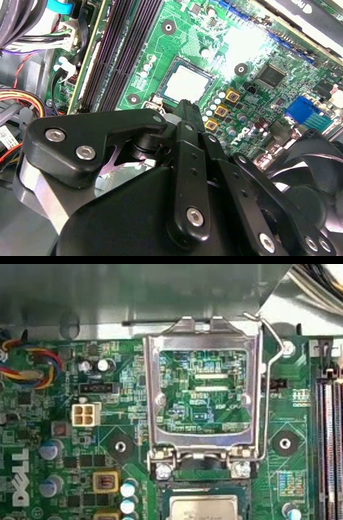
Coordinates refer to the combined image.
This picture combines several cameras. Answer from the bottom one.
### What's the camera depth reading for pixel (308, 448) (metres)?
0.215

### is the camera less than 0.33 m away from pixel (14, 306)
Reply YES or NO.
YES

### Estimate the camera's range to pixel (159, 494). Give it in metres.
0.217

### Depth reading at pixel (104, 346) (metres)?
0.220

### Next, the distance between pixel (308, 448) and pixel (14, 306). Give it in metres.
0.139

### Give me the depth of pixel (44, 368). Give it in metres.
0.222

